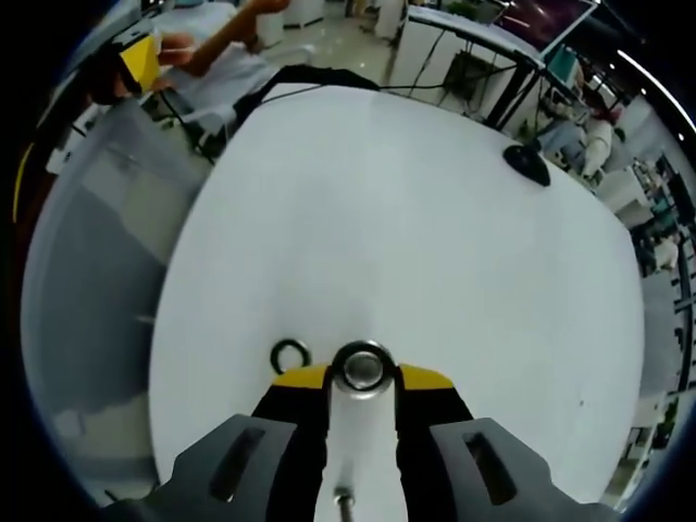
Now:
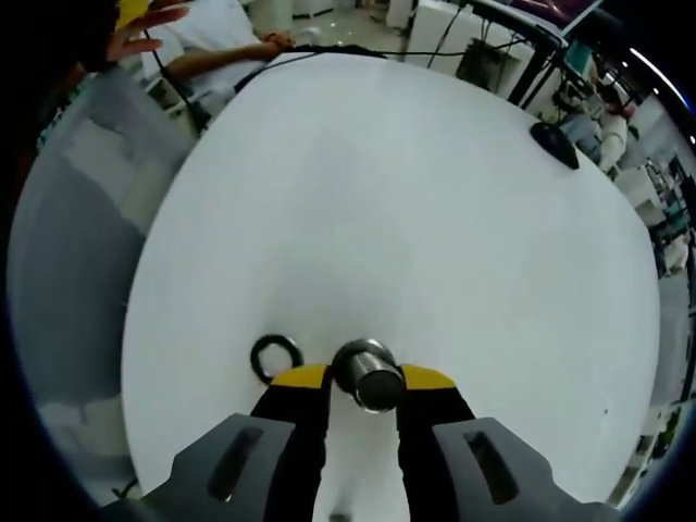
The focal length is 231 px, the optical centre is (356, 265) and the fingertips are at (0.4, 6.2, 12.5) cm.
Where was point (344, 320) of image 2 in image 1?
[346, 326]
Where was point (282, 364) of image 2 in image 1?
[295, 361]
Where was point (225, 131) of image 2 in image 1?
[234, 164]
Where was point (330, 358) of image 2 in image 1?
[331, 358]
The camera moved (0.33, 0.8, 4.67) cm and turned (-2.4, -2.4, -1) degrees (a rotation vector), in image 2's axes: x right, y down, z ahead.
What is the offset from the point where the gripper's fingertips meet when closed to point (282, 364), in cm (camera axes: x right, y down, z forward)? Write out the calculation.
Same point in image 1: (295, 361)
Lens distortion: small
Without the rotation = (295, 361) rotated by (2.4, 2.4, 1) degrees = (305, 348)
Parallax in x = 305 - 282 = 23 px
Pixels from centre = 305 - 356 = -51 px
Depth = (focal length * move right - pixels from centre * move ahead) / parallax = (231 * 0.33 - (-51) * 4.67) / 23 = (76.23 - (-238.17)) / 23 = 314.4 / 23 = 13.7 cm
Right of the camera ~ -4.9 cm
Down from the camera ~ 6.5 cm
Offset = (right, down, depth) - fingertips = (-4.9, 6.5, 13.7) - (0.4, 6.2, 12.5) = (-5.3, 0.3, 1.2) cm
Is that point where the fingertips would close? no
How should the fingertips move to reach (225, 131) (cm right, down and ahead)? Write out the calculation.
Same point in image 1: (234, 164)
Lens distortion: too large to triangulate
Depth by eye ~ 18.5 cm
Right of the camera ~ -13.8 cm
Down from the camera ~ -14.3 cm
Offset = (right, down, depth) - fingertips = (-13.8, -14.3, 18.5) - (0.4, 6.2, 12.5) = (-14.2, -20.5, 6.0) cm
Is that point where the fingertips would close? no
